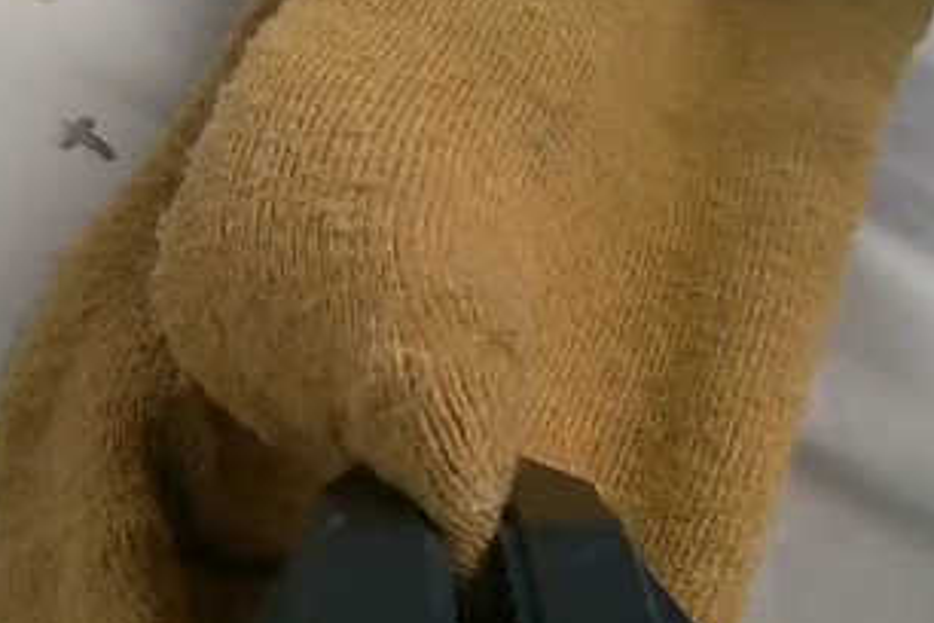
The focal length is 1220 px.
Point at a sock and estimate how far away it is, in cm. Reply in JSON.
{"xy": [419, 367], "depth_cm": 8.3}
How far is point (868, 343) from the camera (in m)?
0.179
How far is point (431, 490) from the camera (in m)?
0.078
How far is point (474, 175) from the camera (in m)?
0.110
